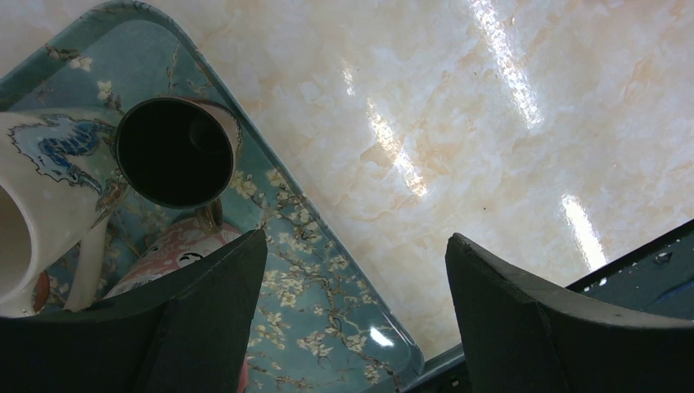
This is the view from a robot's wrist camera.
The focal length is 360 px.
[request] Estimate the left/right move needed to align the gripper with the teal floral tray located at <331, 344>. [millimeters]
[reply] 23 millimetres to the left.
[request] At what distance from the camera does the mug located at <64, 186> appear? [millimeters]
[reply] 183 millimetres.
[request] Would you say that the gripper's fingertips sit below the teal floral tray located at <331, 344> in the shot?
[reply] No.
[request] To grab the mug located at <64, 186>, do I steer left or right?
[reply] Left.
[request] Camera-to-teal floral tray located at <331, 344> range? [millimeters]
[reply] 379 millimetres.
